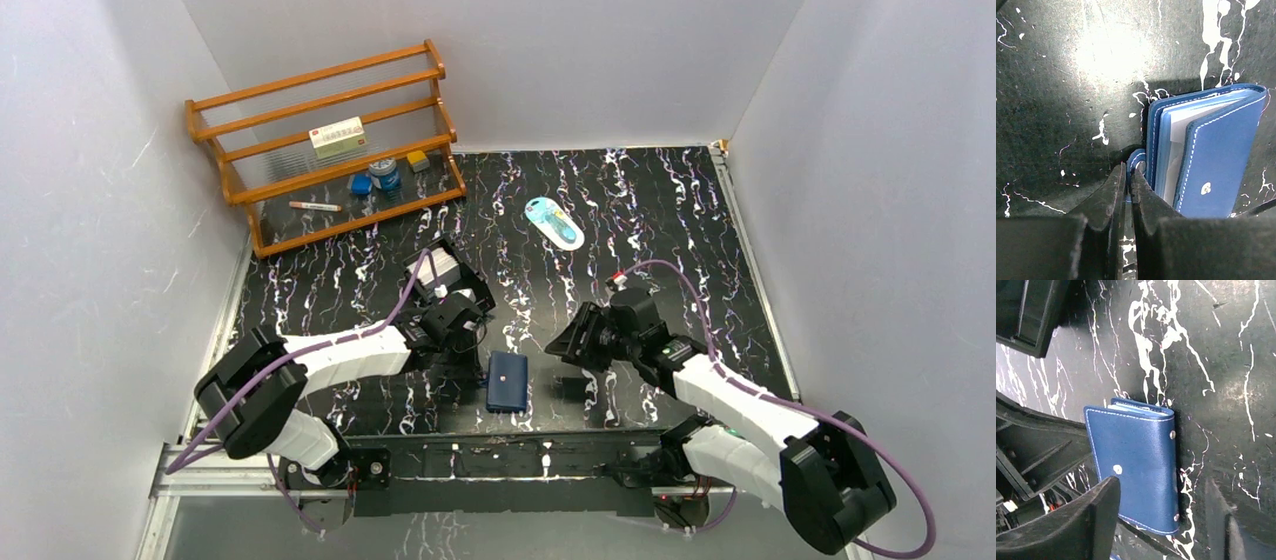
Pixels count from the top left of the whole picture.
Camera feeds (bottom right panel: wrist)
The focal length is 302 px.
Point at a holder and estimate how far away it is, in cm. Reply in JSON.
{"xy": [1137, 464], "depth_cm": 23.3}
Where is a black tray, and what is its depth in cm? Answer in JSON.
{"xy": [1010, 309], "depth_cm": 28.0}
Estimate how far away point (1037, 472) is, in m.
0.25
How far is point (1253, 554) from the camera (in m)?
0.07
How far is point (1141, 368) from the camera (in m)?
0.23
